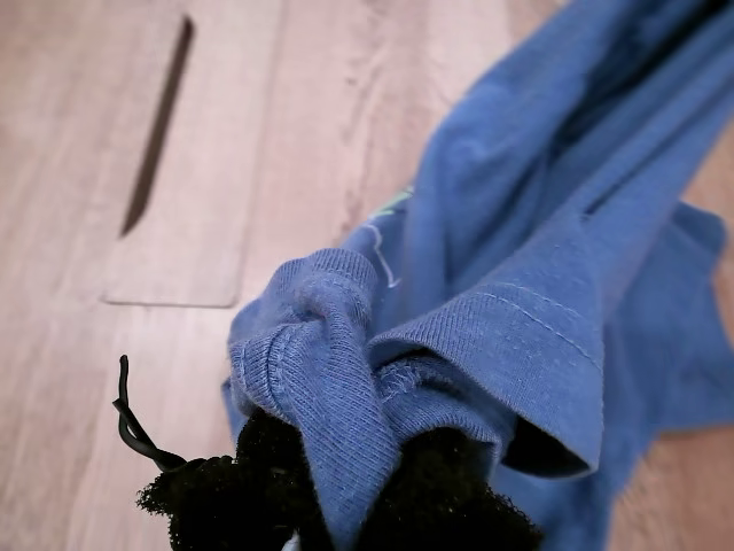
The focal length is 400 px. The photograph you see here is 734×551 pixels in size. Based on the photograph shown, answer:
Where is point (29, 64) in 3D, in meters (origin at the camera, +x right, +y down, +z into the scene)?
(-0.271, -0.166, 0.309)

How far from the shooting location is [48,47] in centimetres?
31.6

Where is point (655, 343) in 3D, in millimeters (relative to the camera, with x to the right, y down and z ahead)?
(173, 43, 238)

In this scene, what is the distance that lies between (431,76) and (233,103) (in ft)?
0.516

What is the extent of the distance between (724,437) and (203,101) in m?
0.423

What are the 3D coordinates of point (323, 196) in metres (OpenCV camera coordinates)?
(-0.032, -0.054, 0.280)

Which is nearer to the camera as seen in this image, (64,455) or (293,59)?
(64,455)

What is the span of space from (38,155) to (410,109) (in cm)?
27.3

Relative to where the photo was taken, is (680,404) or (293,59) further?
(293,59)

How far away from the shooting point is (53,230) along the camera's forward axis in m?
0.262

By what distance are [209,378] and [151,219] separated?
4.56 inches

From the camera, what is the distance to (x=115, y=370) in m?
0.237

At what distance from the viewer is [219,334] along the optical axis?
247mm

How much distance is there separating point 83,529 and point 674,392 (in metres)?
0.342

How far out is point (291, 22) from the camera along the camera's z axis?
0.333 meters

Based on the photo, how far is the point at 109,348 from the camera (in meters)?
0.240

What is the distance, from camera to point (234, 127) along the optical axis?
0.296m

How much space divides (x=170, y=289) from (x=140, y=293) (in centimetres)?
1.8

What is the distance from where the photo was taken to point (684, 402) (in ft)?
0.763

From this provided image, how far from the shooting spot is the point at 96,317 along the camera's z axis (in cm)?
24.6
